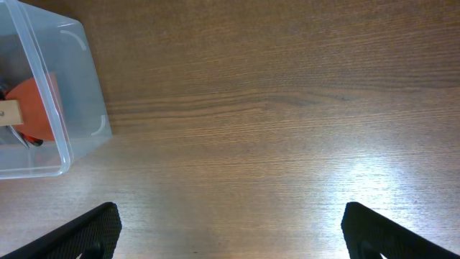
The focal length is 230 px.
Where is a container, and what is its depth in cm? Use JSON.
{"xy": [45, 52], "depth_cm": 23.7}
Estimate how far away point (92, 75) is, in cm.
31.2
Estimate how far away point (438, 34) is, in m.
0.25
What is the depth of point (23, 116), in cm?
32.0
